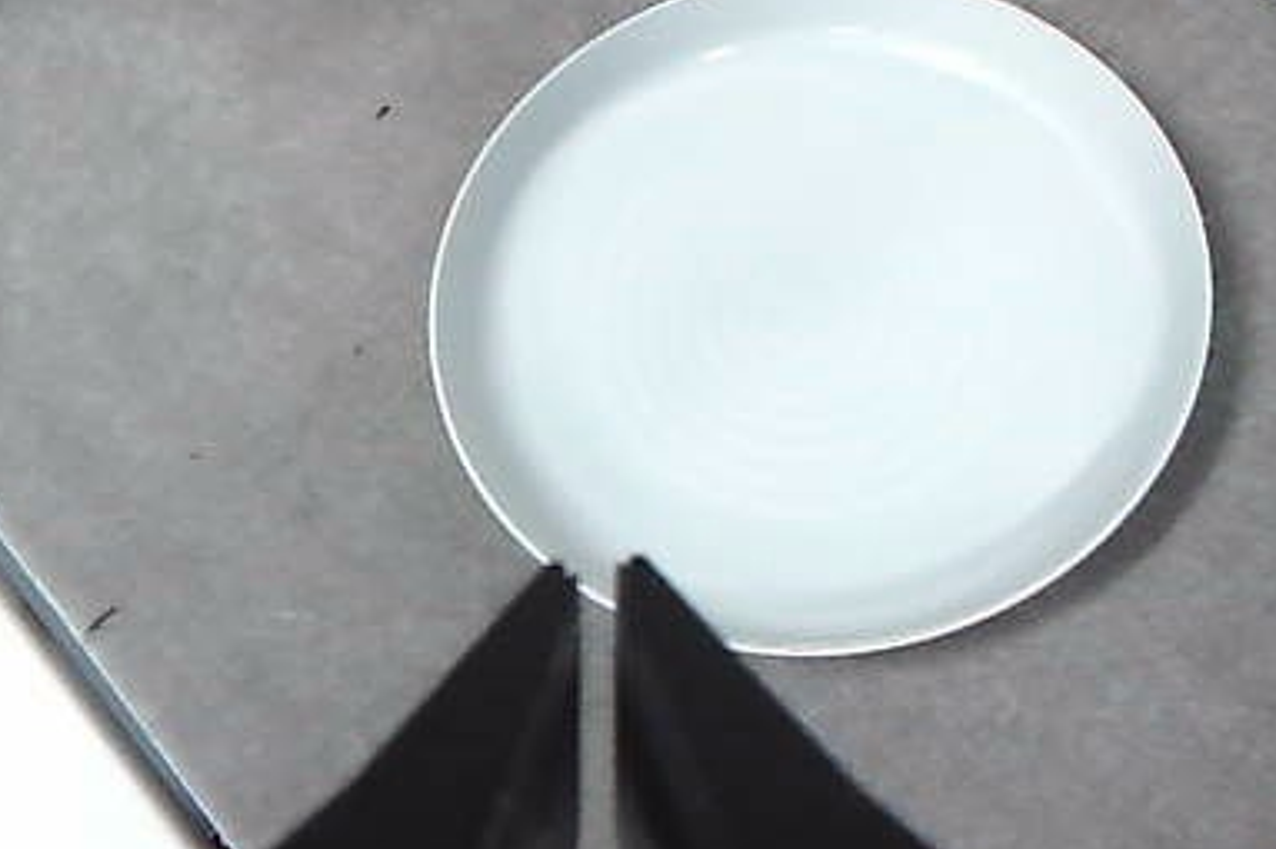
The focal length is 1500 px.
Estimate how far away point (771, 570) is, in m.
0.34
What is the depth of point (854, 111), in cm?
39.7
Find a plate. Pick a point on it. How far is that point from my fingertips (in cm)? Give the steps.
Where the fingertips would meet: at (601, 608), depth ≈ 12.3 cm
Plate: at (824, 284), depth ≈ 37.6 cm
Forward = object depth − fingertip depth = 37.6 − 12.3 = 25.3 cm
Right of the fingertips ≈ 5.8 cm
Down from the fingertips ≈ -2.1 cm
Total distance = √(forward² + right² + down²) = √(25.3² + 5.8² + (-2.1)²) = 26.0 cm
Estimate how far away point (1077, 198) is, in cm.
37.1
